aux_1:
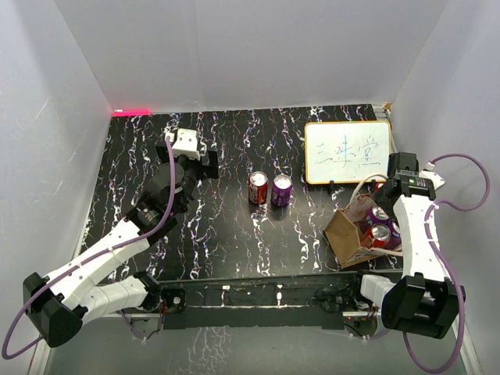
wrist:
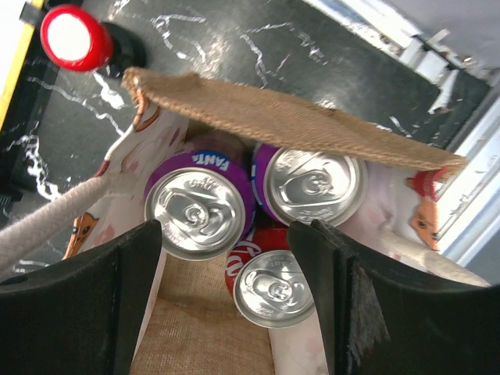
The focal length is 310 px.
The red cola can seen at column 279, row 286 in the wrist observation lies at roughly 17.8 centimeters from the camera.
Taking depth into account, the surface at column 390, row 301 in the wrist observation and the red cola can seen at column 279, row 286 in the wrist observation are 11.6 centimeters apart.
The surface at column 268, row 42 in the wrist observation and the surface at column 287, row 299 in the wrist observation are 19.4 centimeters apart.
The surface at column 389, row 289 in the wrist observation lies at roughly 6.7 centimeters from the camera.
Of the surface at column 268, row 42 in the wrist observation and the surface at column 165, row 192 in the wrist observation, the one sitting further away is the surface at column 268, row 42 in the wrist observation.
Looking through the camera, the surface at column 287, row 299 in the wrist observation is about 18.0 centimeters away.
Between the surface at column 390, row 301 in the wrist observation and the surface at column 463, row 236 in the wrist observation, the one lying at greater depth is the surface at column 463, row 236 in the wrist observation.
